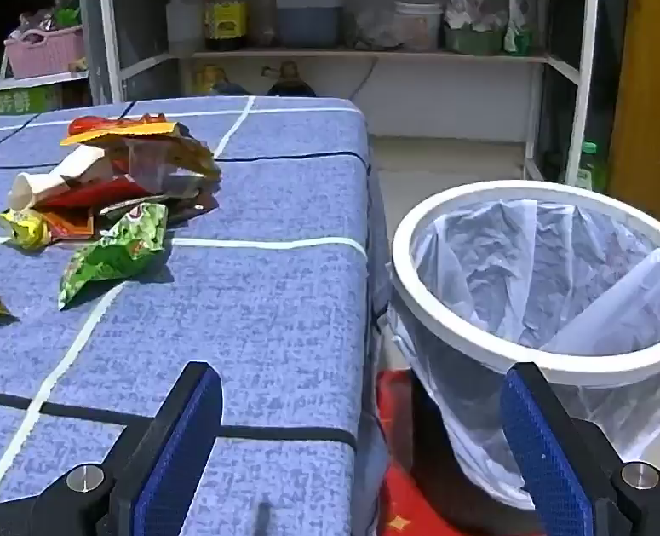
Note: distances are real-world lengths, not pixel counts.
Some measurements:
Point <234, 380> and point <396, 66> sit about 130 cm from each other.
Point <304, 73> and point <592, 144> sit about 79 cm from each other.
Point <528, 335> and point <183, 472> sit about 46 cm from each other.
